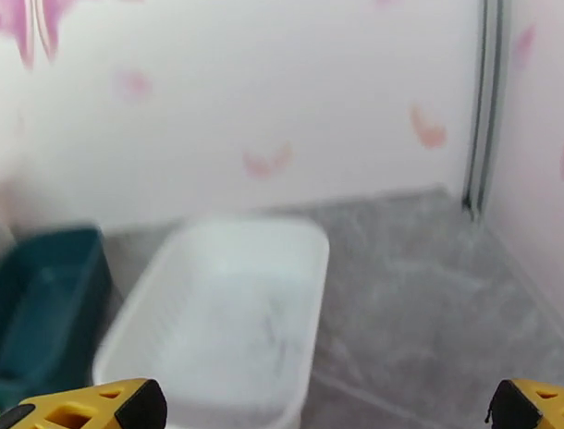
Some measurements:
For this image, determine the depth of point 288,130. 49.1 centimeters
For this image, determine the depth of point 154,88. 44.8 centimeters
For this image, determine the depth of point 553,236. 37.1 centimeters
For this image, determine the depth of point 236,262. 42.9 centimeters
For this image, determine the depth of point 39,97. 43.2 centimeters
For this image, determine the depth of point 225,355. 33.7 centimeters
